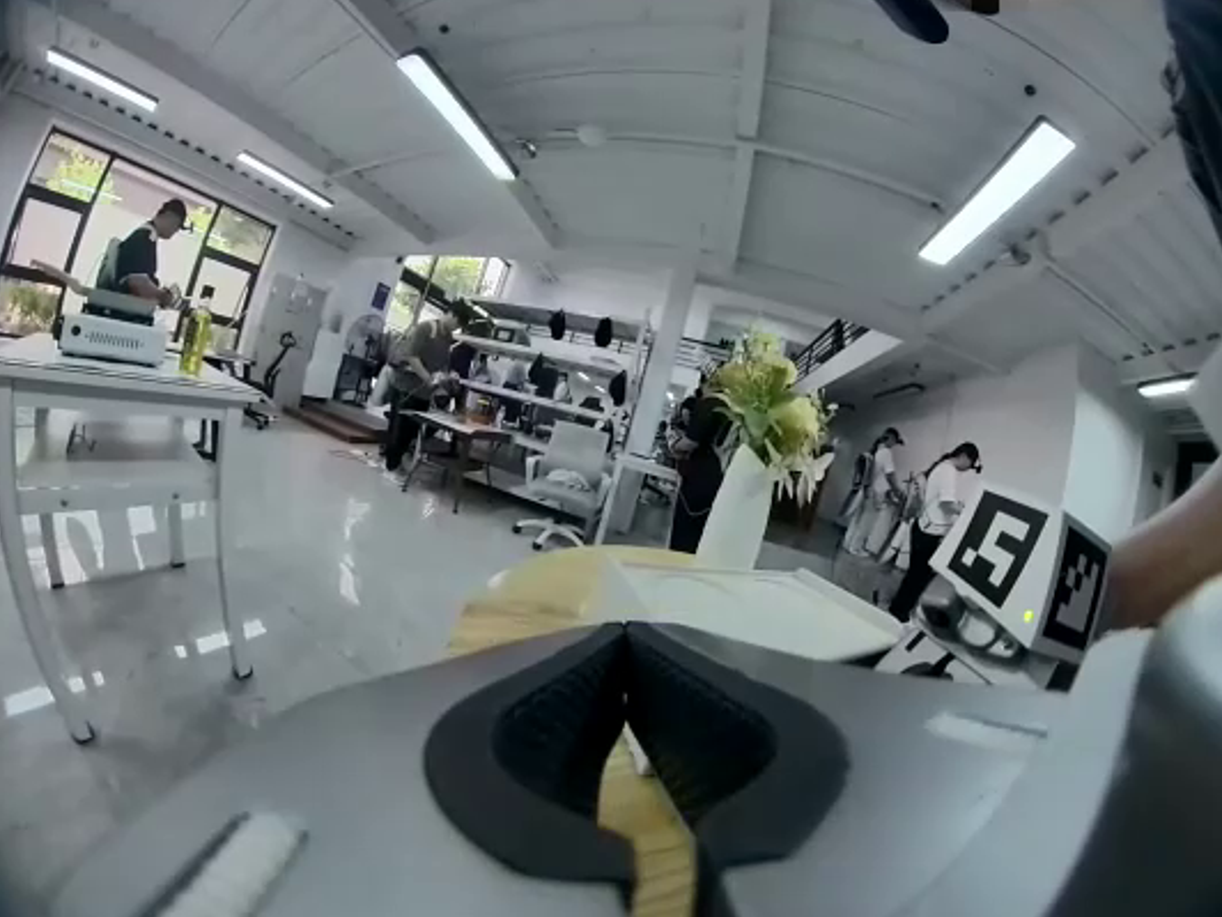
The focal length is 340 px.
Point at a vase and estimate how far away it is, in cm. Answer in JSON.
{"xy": [754, 483], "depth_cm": 40.4}
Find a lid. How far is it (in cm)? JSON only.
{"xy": [763, 605], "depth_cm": 27.6}
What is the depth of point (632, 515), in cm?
350.7
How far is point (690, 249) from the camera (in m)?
3.33
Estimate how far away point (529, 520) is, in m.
2.68
